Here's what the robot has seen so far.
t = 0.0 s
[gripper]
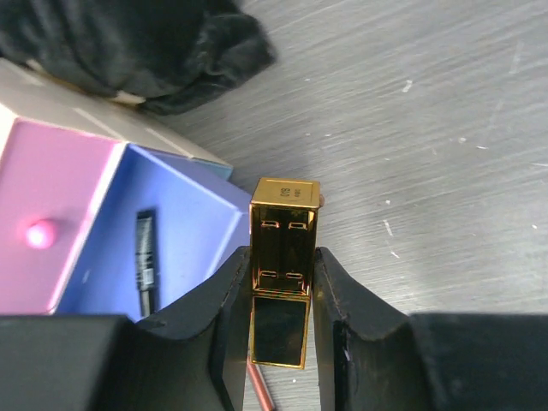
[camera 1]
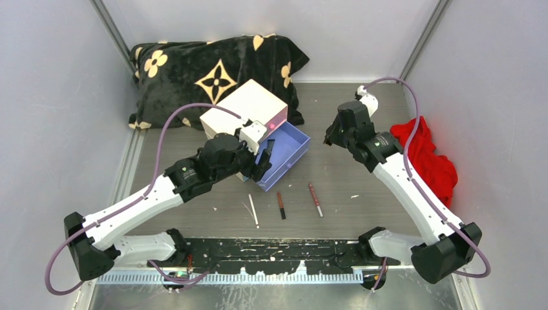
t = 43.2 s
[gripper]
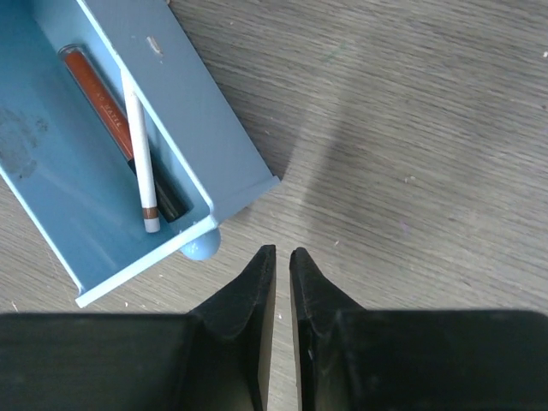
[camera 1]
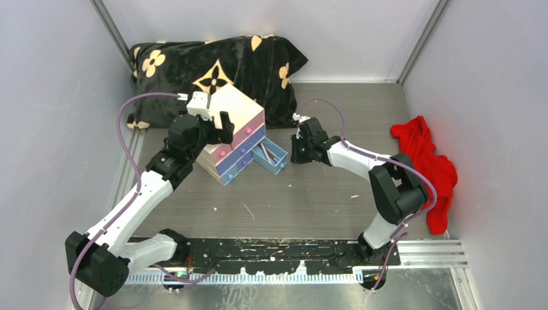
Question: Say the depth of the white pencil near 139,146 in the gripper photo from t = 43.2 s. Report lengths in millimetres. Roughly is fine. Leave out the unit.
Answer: 185

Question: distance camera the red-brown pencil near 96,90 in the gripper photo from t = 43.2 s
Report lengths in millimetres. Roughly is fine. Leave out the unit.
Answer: 193

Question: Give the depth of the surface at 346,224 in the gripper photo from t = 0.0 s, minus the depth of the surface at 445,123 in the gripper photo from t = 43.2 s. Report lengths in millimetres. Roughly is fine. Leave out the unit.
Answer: 209

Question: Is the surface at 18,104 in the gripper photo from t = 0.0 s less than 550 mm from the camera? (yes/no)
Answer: Yes.

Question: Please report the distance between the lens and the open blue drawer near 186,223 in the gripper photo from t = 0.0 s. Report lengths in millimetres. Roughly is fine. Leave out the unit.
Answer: 342

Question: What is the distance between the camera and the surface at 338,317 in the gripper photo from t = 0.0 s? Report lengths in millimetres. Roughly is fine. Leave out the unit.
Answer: 77

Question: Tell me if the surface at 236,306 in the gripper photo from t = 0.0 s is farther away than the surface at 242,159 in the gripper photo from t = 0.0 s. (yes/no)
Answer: No.

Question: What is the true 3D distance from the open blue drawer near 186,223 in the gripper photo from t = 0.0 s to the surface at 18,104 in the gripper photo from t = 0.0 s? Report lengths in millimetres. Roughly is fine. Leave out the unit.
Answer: 157

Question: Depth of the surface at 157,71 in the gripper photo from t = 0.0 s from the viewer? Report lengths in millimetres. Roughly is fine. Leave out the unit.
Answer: 367

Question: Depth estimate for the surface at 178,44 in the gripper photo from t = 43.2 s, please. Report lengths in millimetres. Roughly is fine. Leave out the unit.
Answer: 171

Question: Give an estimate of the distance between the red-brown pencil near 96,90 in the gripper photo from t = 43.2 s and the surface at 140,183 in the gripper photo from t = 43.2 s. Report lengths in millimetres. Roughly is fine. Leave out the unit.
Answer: 53

